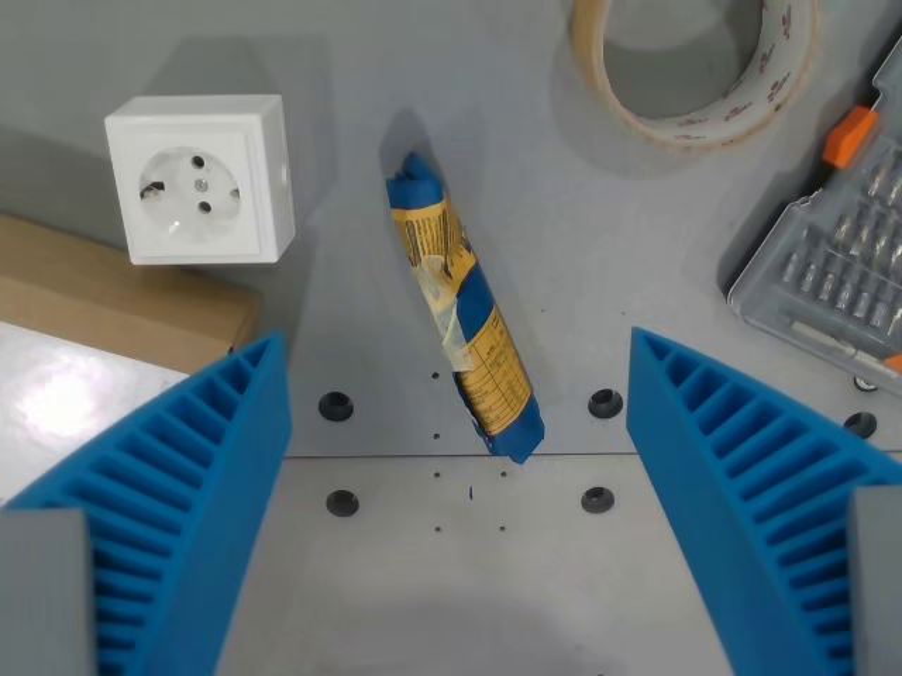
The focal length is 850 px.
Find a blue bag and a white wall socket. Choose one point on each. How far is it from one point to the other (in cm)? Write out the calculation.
Blue bag: pixel (461, 310), depth ≈ 38.2 cm
White wall socket: pixel (203, 179), depth ≈ 35.9 cm
Gap in the image plane ≈ 12.1 cm
Depth gap = 38.2 − 35.9 = 2.3 cm
Distance = √(gap in the image plane² + depth gap²) = √(12.1² + 2.3²) = 12.3 cm
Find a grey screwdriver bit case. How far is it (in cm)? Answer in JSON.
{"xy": [832, 261], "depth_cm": 39.1}
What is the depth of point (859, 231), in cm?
38.6
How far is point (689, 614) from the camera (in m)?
0.502
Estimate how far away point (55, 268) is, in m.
0.365
